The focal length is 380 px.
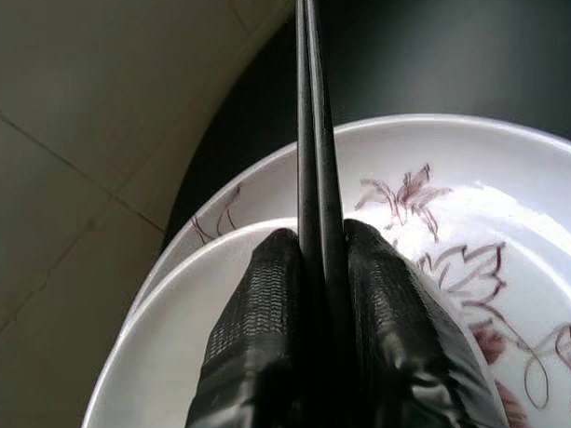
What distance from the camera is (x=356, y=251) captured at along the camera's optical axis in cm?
7.7

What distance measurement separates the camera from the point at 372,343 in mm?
61

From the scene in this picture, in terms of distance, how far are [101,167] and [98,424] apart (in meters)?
0.202

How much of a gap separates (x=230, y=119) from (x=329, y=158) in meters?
0.227

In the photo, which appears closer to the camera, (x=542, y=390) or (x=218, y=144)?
(x=542, y=390)

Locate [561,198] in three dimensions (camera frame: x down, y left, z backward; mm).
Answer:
(-5, -89, -122)

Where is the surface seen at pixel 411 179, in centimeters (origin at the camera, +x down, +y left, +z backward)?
(-1.5, -5.2, -15.9)

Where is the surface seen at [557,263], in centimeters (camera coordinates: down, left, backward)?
(1.6, -8.7, -12.2)

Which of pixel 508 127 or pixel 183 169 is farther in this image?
pixel 183 169

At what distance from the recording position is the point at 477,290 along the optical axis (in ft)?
0.435

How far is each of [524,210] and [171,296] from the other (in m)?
0.133

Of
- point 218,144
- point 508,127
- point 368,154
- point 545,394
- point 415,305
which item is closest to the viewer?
point 415,305

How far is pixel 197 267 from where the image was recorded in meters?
0.145

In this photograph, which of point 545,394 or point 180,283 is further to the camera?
point 180,283

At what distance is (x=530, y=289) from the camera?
0.124 metres

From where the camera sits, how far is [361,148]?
0.544ft

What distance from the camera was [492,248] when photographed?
136 millimetres

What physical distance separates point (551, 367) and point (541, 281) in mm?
26

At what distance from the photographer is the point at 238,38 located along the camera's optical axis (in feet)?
1.110

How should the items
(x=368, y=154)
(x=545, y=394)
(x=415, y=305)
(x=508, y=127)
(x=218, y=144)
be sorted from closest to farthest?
(x=415, y=305) < (x=545, y=394) < (x=508, y=127) < (x=368, y=154) < (x=218, y=144)

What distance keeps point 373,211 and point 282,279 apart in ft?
0.342

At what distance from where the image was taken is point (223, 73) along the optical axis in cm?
33.9

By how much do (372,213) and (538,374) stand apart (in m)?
0.080
